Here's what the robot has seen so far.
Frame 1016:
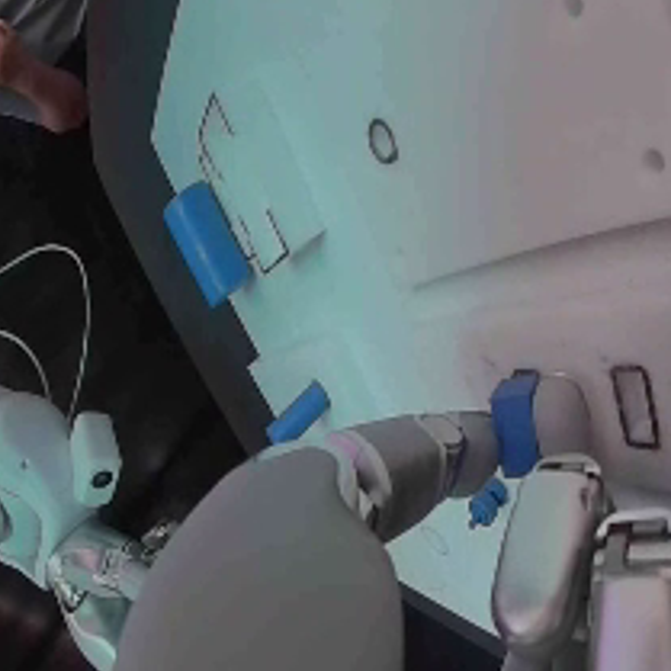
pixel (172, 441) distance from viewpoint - 112.3 centimetres
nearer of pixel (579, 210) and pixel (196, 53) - pixel (579, 210)
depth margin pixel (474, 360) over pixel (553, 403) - 3.9 centimetres
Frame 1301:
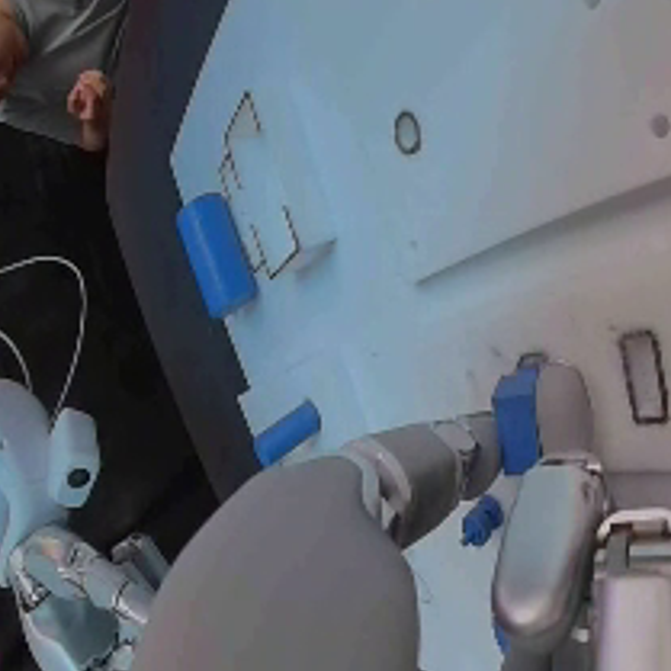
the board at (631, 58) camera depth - 8.7 centimetres
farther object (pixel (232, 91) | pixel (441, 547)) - pixel (232, 91)
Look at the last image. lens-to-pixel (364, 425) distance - 24.3 centimetres
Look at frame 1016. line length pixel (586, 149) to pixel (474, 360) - 7.9 centimetres
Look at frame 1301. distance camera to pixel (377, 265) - 19.7 centimetres
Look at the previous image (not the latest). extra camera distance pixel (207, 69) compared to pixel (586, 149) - 14.8 centimetres
